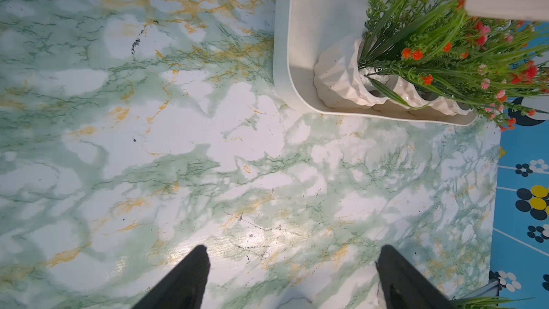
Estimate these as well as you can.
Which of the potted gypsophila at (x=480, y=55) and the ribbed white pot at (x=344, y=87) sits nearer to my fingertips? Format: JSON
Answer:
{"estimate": "ribbed white pot"}
